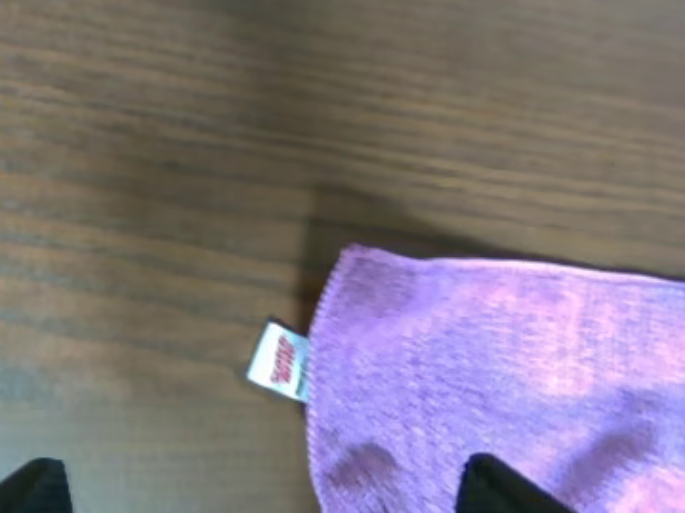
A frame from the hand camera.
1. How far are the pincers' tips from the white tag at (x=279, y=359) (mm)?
About 112 millimetres straight-line.
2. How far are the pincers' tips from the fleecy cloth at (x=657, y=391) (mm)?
About 227 millimetres straight-line.
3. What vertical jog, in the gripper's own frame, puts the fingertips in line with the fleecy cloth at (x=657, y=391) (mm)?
It's 84 millimetres down in the gripper's frame.
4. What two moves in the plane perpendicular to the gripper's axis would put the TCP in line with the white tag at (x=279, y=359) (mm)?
It's 9 millimetres right and 47 millimetres down.
